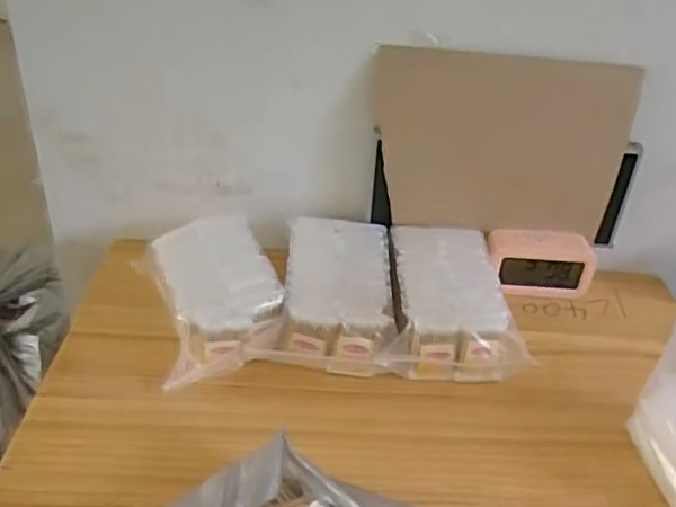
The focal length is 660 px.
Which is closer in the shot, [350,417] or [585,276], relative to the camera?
[350,417]

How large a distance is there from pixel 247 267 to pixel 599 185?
0.457 metres

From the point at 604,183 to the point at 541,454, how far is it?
0.360 m

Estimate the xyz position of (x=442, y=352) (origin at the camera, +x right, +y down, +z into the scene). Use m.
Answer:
(0.117, 0.111, 0.747)

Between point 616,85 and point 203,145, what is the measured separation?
50.7 cm

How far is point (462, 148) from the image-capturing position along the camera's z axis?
2.739ft

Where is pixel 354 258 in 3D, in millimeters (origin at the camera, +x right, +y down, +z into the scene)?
(20, 6, 822)

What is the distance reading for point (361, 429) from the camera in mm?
719

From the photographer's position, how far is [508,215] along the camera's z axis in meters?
0.874

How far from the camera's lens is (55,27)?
0.780 metres

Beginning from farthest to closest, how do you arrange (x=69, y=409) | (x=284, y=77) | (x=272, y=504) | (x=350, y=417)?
1. (x=284, y=77)
2. (x=350, y=417)
3. (x=69, y=409)
4. (x=272, y=504)

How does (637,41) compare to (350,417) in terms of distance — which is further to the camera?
(637,41)

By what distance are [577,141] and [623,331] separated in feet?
0.825

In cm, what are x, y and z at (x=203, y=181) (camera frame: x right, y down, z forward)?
(-17.9, -9.5, 88.1)

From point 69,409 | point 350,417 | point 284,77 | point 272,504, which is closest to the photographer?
point 272,504

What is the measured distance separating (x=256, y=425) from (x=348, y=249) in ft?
0.820

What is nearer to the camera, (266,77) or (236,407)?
(236,407)

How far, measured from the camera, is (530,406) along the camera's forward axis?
744mm

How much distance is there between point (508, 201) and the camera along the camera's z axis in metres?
0.865

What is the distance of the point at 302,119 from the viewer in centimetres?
84.3

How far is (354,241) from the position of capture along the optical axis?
846 mm

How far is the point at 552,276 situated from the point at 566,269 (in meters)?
0.019

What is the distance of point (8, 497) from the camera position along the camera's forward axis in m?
0.567
